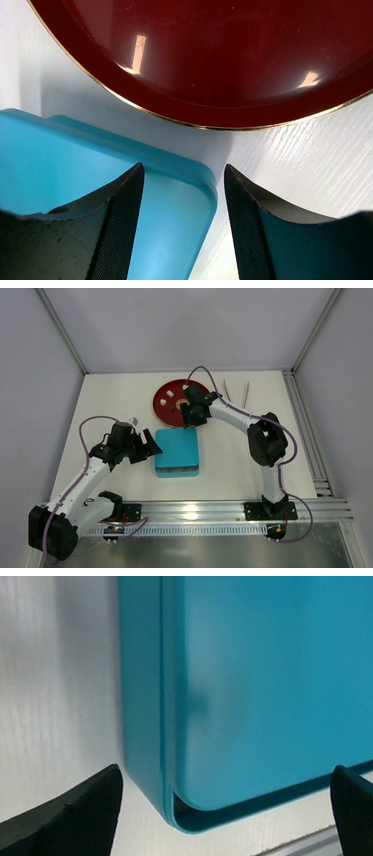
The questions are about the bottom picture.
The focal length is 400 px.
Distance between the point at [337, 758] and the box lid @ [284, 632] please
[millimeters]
roughly 92 millimeters
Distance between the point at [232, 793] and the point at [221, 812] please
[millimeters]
roughly 27 millimeters
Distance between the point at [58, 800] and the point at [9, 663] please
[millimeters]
roughly 109 millimeters
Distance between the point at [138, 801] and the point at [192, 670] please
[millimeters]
roughly 123 millimeters
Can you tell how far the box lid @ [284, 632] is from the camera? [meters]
It's roughly 0.181 meters from the lens.
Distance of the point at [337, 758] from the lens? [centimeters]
The point at [337, 758] sits about 23.0 centimeters away.
